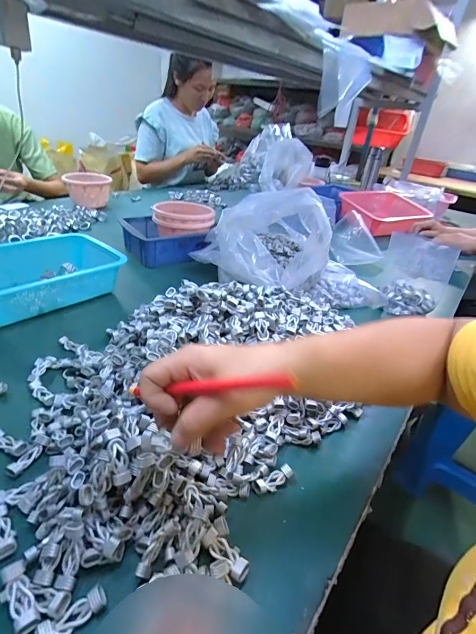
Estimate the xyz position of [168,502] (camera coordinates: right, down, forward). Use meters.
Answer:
(-0.062, 0.167, 0.305)

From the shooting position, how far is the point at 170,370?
256 millimetres

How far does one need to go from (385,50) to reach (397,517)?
4.706ft

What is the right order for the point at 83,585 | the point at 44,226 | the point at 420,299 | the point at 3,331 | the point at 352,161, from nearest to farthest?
the point at 83,585, the point at 3,331, the point at 420,299, the point at 44,226, the point at 352,161

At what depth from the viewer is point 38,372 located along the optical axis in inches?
17.46

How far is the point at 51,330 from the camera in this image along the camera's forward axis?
0.567 metres

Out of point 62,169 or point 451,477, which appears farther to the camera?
point 62,169

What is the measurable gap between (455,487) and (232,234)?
98.1cm

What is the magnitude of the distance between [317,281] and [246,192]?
97.6 cm

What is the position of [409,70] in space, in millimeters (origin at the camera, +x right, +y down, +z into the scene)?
(449, -645, 889)

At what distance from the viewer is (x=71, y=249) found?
69.0 cm

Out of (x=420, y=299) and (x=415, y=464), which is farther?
(x=415, y=464)

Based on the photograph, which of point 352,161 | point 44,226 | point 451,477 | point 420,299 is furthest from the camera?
point 352,161

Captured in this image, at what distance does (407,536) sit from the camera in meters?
1.126

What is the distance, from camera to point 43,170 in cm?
127.3

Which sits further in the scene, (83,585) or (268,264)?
(268,264)

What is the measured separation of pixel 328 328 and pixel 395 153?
2.064 meters

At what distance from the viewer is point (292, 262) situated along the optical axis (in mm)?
699

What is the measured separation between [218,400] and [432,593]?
0.425 meters

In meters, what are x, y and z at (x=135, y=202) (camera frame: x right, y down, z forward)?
(-0.374, -0.419, 1.235)

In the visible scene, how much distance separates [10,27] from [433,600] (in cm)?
93.5

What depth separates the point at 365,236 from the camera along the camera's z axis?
3.147 feet

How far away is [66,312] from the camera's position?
0.602m
